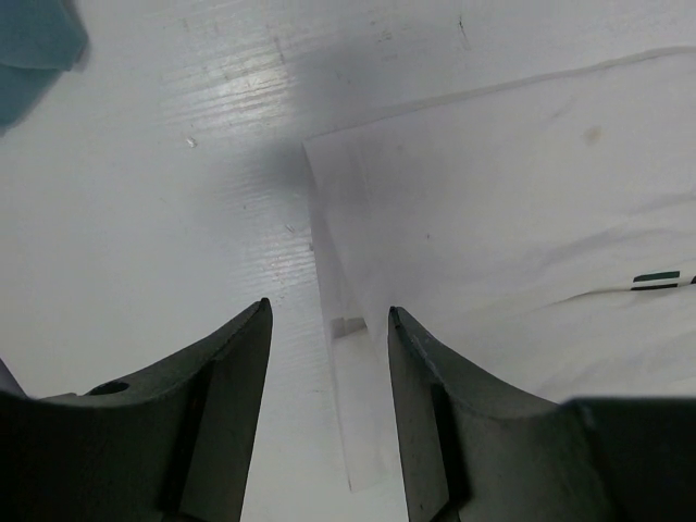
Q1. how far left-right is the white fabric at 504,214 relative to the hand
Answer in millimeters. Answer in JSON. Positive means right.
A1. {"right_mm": 93}

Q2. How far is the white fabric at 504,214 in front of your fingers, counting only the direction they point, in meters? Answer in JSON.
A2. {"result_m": 0.092}

